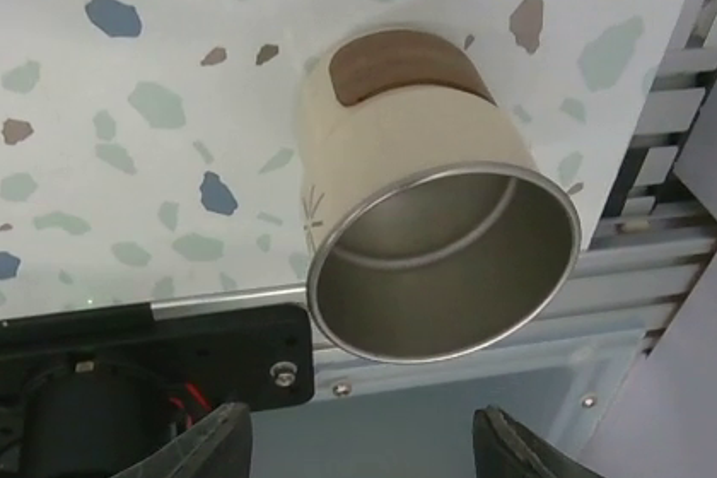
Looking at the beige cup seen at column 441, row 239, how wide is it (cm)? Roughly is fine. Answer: Somewhere near 7 centimetres.
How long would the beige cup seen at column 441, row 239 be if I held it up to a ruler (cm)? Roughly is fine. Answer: It measures roughly 10 centimetres.
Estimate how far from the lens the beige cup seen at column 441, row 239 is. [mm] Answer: Depth: 234 millimetres.
